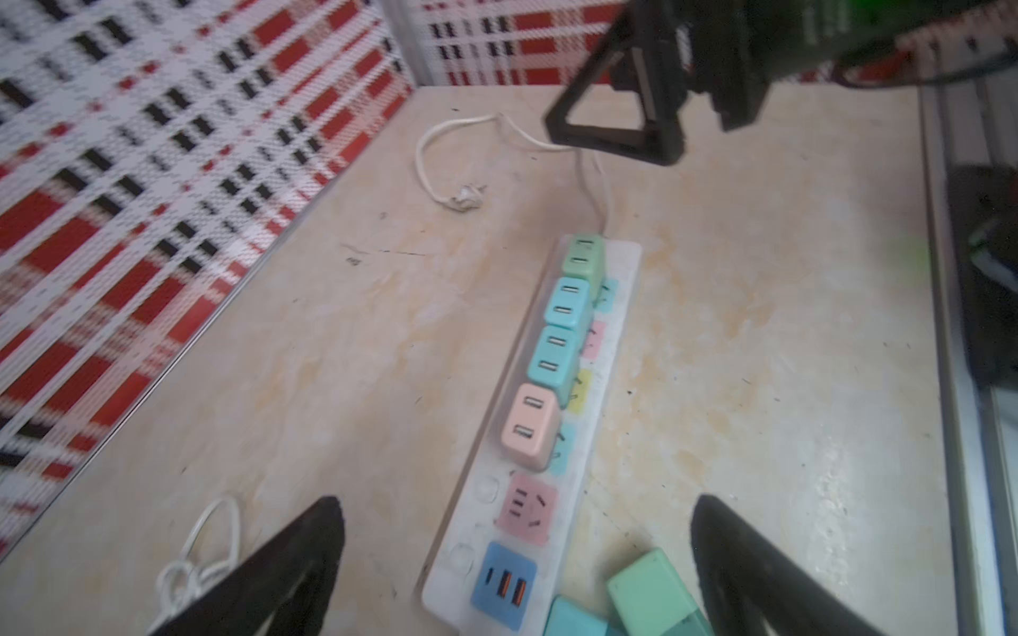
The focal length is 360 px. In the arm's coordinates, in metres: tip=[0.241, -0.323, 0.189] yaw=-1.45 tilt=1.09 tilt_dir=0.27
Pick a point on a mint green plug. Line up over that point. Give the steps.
Mint green plug: at (652, 599)
Spot straight below the gripper: (590, 552)
Offset right in the picture: about 0.035 m
Offset up in the picture: about -0.022 m
Picture right, in the arm's axes = (cos(yaw), sin(yaw)) = (cos(-1.45), sin(-1.45)) = (0.121, -0.993)
Picture up, in the arm's axes = (-sin(yaw), cos(yaw)) = (0.993, 0.121)
Move = offset right * picture right + offset up * picture up = 0.035 * (0.121, -0.993) + (-0.022) * (0.993, 0.121) = (-0.018, -0.037) m
New position = tip + move = (0.241, -0.323) + (-0.018, -0.037) = (0.223, -0.360) m
Distance to move = sqrt((-0.018)^2 + (-0.037)^2) = 0.041 m
Lined up to begin with (within 0.02 m)? 0.041 >= 0.02, so no
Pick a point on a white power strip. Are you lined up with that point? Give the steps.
White power strip: at (472, 531)
Spot straight below the gripper: (590, 552)
Offset right in the picture: about -0.073 m
Offset up in the picture: about 0.011 m
Picture right, in the arm's axes = (cos(yaw), sin(yaw)) = (cos(-1.45), sin(-1.45)) = (0.121, -0.993)
Picture up, in the arm's axes = (-sin(yaw), cos(yaw)) = (0.993, 0.121)
Move = offset right * picture right + offset up * picture up = -0.073 * (0.121, -0.993) + 0.011 * (0.993, 0.121) = (0.002, 0.074) m
New position = tip + move = (0.241, -0.323) + (0.002, 0.074) = (0.243, -0.249) m
Distance to move = sqrt(0.002^2 + 0.074^2) = 0.074 m
Lined up (within 0.02 m)? 0.074 >= 0.02, so no
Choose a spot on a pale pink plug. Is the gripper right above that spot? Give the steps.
Pale pink plug: at (528, 431)
Spot straight below the gripper: (590, 552)
Offset right in the picture: about -0.023 m
Offset up in the picture: about 0.056 m
Picture right, in the arm's axes = (cos(yaw), sin(yaw)) = (cos(-1.45), sin(-1.45)) = (0.121, -0.993)
Picture up, in the arm's axes = (-sin(yaw), cos(yaw)) = (0.993, 0.121)
Move = offset right * picture right + offset up * picture up = -0.023 * (0.121, -0.993) + 0.056 * (0.993, 0.121) = (0.053, 0.030) m
New position = tip + move = (0.241, -0.323) + (0.053, 0.030) = (0.294, -0.293) m
Distance to move = sqrt(0.053^2 + 0.030^2) = 0.061 m
Lined up (within 0.02 m)? 0.061 >= 0.02, so no
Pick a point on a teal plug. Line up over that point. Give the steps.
Teal plug: at (553, 367)
Spot straight below the gripper: (590, 552)
Offset right in the picture: about -0.006 m
Offset up in the picture: about 0.095 m
Picture right, in the arm's axes = (cos(yaw), sin(yaw)) = (cos(-1.45), sin(-1.45)) = (0.121, -0.993)
Picture up, in the arm's axes = (-sin(yaw), cos(yaw)) = (0.993, 0.121)
Move = offset right * picture right + offset up * picture up = -0.006 * (0.121, -0.993) + 0.095 * (0.993, 0.121) = (0.094, 0.017) m
New position = tip + move = (0.241, -0.323) + (0.094, 0.017) = (0.335, -0.306) m
Distance to move = sqrt(0.094^2 + 0.017^2) = 0.096 m
Lined up to begin with (within 0.02 m)? 0.096 >= 0.02, so no
